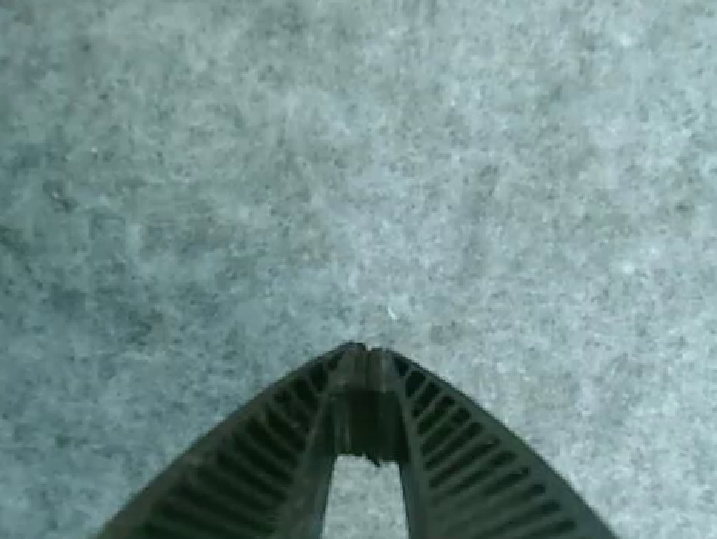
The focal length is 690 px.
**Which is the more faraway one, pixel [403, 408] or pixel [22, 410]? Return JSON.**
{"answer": "pixel [22, 410]"}

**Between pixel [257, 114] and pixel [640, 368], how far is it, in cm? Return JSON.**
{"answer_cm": 9.3}

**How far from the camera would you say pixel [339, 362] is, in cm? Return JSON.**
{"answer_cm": 11.8}

